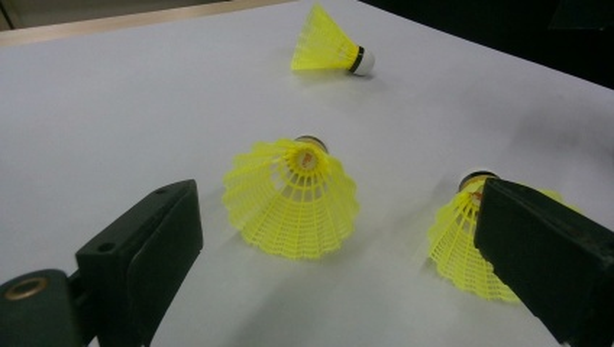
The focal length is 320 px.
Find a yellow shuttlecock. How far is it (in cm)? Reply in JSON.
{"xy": [288, 198], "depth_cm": 18.9}
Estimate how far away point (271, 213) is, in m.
0.179
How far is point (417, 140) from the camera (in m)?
0.258
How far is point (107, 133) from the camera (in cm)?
21.9
